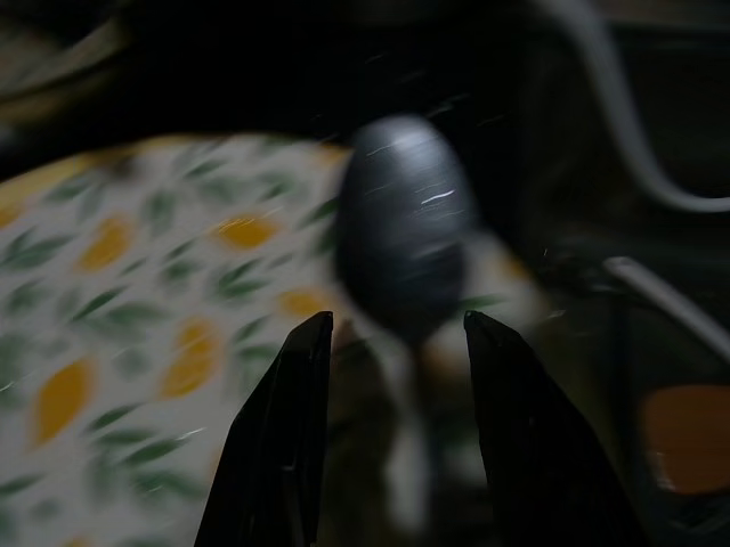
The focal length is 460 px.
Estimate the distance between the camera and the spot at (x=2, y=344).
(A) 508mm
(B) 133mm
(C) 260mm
B
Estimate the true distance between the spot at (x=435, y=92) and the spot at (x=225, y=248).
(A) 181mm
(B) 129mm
B
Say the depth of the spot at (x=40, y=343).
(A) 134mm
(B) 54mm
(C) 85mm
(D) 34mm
A
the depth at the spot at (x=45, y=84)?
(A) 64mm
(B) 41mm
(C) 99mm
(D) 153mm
D
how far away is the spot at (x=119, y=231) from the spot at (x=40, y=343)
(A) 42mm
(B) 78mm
A
